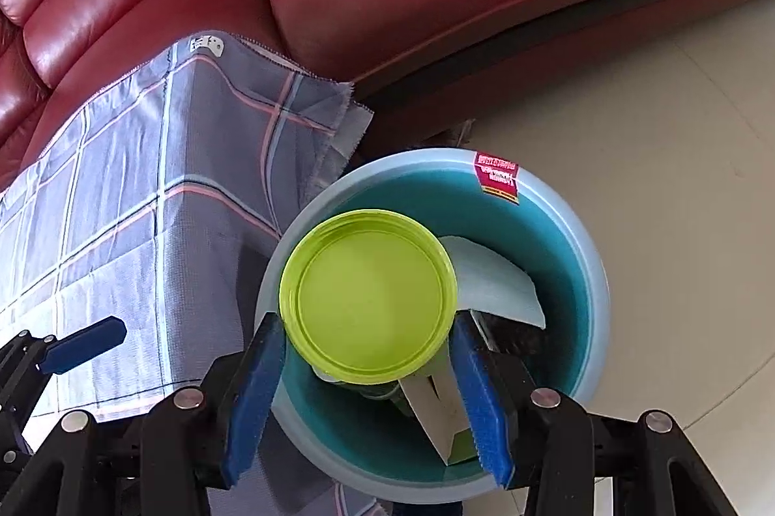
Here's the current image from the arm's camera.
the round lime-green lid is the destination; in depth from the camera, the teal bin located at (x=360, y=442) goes closer
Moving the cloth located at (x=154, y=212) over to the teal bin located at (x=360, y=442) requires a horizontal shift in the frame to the right.
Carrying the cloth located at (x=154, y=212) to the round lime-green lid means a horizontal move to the right in the frame.
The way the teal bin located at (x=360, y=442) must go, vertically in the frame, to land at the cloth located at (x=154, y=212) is up.
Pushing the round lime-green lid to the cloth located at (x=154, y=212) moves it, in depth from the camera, farther
